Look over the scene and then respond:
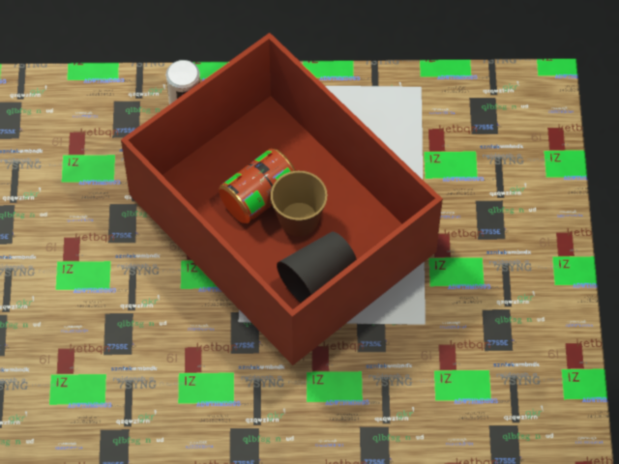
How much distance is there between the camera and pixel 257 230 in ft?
10.377

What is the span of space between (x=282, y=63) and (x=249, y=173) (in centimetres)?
18.5

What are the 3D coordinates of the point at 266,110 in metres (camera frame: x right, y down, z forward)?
(-0.071, -0.199, 3.271)

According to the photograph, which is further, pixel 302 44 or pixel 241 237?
pixel 302 44

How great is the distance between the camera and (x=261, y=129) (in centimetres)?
325.4

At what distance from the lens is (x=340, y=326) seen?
121.25 inches

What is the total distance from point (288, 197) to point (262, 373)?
29.8cm

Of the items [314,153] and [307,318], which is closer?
[307,318]

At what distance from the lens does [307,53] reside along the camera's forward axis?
14.218 ft

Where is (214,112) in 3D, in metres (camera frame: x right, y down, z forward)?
(-0.152, -0.191, 3.185)

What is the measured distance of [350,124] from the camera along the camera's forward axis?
3.087m

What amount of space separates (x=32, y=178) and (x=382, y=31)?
4.418 ft

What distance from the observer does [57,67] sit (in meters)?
3.315

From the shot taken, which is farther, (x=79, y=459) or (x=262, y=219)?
(x=262, y=219)

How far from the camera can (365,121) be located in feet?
10.711

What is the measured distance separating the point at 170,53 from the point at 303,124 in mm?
1145

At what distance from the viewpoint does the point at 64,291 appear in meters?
3.114
